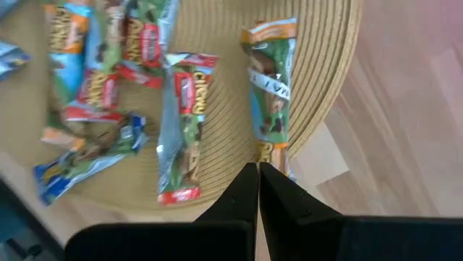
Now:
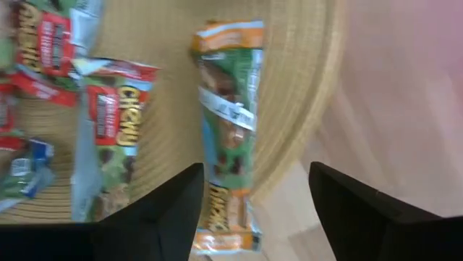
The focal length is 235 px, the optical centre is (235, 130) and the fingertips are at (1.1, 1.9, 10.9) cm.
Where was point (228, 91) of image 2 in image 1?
[271, 71]
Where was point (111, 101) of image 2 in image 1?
[189, 82]
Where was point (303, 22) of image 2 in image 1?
[327, 15]
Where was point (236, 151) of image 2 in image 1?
[278, 115]
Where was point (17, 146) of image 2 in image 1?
[120, 119]
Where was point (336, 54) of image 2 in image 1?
[353, 38]
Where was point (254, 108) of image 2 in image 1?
[289, 84]
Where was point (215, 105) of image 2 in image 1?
[261, 82]
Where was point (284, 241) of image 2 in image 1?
[314, 188]
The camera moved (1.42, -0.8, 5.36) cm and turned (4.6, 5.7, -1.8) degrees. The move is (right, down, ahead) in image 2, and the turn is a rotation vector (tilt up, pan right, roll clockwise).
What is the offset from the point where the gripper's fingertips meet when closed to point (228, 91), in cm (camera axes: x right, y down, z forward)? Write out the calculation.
Same point in image 1: (271, 71)
Lens distortion: small
Without the rotation = (271, 71) rotated by (-4.6, -5.7, 1.8) degrees = (248, 92)
Disparity in x = 248 - 228 = 20 px
Pixels from centre = 248 - 235 = 13 px
Depth = (focal length * move right - pixels from centre * move ahead) / disparity = (235 * 1.42 - 13 * 5.36) / 20 = (333.7 - 69.68) / 20 = 264.02 / 20 = 13.2 cm
Right of the camera = (x - centre x) * depth / focal length = (228 - 235) * 13.2 / 235 = -0.4 cm
Down from the camera = (y - centre y) * depth / focal length = (91 - 130) * 13.2 / 235 = -2.2 cm
From the fingertips = (right, down, depth) - fingertips = (-0.4, -2.2, 13.2) - (1.1, 1.9, 10.9) = (-1.5, -4.1, 2.3) cm
Would closing now pinch that exact spot? no
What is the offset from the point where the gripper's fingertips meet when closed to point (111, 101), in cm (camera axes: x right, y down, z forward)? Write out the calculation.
Same point in image 1: (189, 82)
Lens distortion: small
Without the rotation = (189, 82) rotated by (-4.6, -5.7, 1.8) degrees = (166, 99)
Disparity in x = 166 - 111 = 55 px
Pixels from centre = 166 - 235 = -69 px
Depth = (focal length * move right - pixels from centre * move ahead) / disparity = (235 * 1.42 - (-69) * 5.36) / 55 = (333.7 - (-369.84)) / 55 = 703.54 / 55 = 12.8 cm
Right of the camera = (x - centre x) * depth / focal length = (111 - 235) * 12.8 / 235 = -6.8 cm
Down from the camera = (y - centre y) * depth / focal length = (101 - 130) * 12.8 / 235 = -1.6 cm
From the fingertips = (right, down, depth) - fingertips = (-6.8, -1.6, 12.8) - (1.1, 1.9, 10.9) = (-7.9, -3.5, 1.9) cm
Would closing now pinch that exact spot? no
